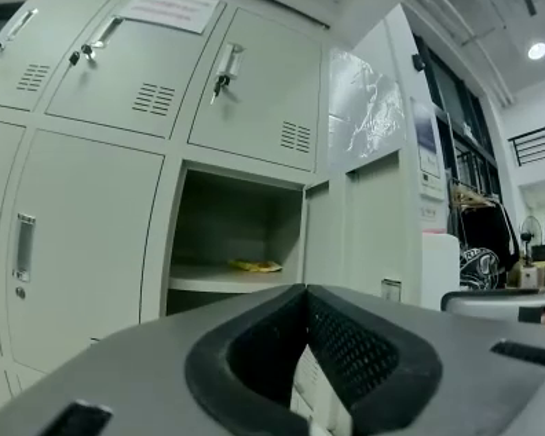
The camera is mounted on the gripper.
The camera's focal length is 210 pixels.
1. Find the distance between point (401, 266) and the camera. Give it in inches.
7.4in.
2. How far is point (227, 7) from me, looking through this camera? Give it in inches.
14.8in.
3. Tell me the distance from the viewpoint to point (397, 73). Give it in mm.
1328mm.
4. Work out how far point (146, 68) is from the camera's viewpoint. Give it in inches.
12.6in.
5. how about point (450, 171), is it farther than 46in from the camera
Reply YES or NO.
YES.
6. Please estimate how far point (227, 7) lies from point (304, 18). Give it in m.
1.125m.
